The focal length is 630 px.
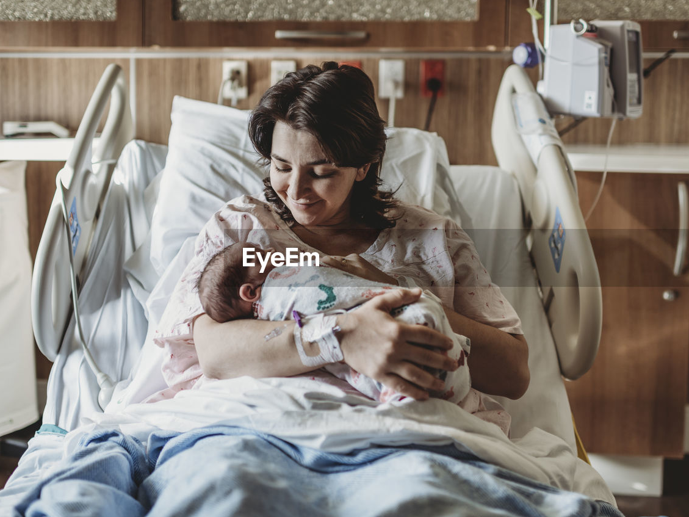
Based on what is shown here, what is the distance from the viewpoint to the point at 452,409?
2.95 ft

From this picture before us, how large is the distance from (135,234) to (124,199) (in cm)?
10

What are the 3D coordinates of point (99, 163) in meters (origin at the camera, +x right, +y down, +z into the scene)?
(-0.62, -0.24, 1.58)

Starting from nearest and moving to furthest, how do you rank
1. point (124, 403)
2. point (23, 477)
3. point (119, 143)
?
point (23, 477)
point (124, 403)
point (119, 143)

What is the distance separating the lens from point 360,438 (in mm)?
841

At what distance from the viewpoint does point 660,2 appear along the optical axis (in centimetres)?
209

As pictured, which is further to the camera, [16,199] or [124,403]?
[16,199]

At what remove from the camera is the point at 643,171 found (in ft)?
6.02

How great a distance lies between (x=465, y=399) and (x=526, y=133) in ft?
2.73

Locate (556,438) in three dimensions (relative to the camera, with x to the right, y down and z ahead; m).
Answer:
(0.37, 0.31, 1.10)

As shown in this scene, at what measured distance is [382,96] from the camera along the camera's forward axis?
2.15 m

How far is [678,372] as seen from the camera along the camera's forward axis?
1.95m

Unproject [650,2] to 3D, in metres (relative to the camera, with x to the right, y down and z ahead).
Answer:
(1.02, -0.85, 2.09)

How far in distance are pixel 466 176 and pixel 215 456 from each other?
1.17 m

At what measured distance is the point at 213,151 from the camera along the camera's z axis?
1595 mm

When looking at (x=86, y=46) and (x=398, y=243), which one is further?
(x=86, y=46)

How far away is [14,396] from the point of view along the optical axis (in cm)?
192

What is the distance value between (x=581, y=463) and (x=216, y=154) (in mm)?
1079

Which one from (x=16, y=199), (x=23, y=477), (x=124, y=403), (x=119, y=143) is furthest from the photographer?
(x=16, y=199)

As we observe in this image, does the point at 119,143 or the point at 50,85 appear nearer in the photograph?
the point at 119,143

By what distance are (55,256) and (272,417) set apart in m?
0.73

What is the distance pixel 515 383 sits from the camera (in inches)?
43.6

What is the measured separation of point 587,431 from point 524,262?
2.58ft
